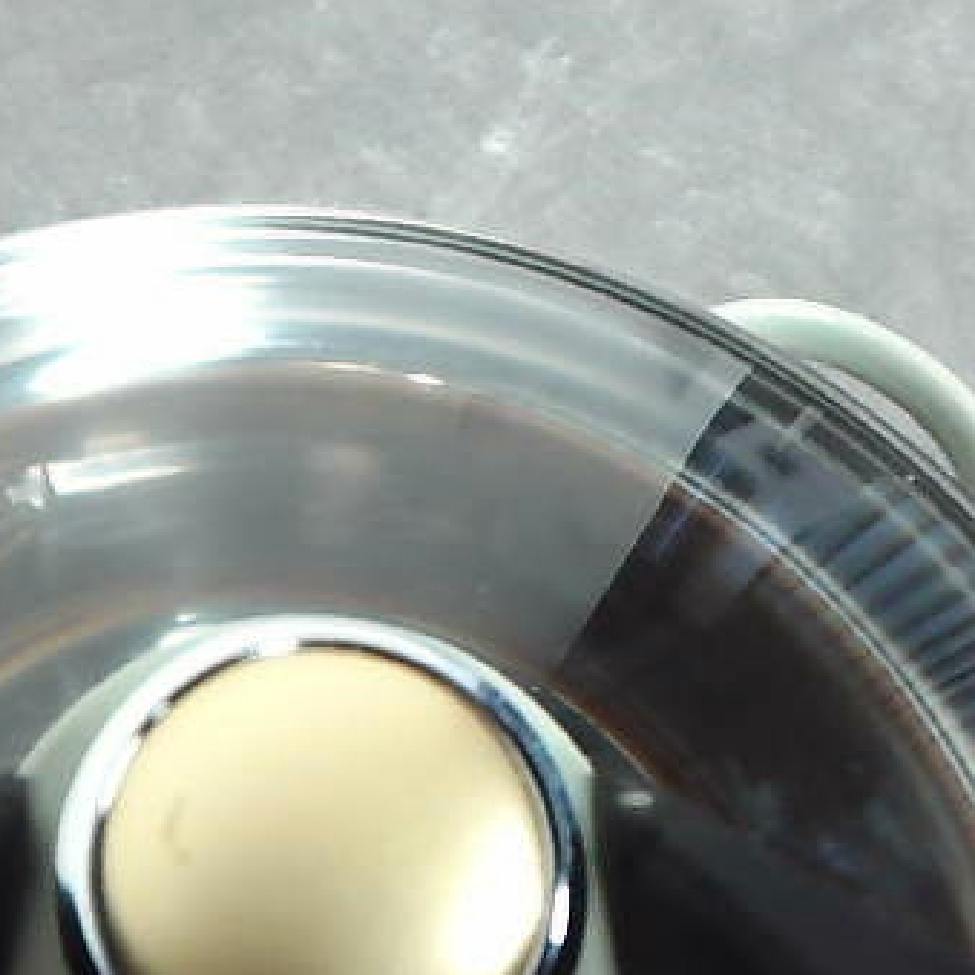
the lid at pixel (234, 429) approach depth from the gripper tips: 9.0 cm
the lid at pixel (234, 429) sideways correction: left 1.2 cm
left/right shift for the knob at pixel (332, 861): right 0.2 cm
EE vertical move in image to aim at the lid at pixel (234, 429): up
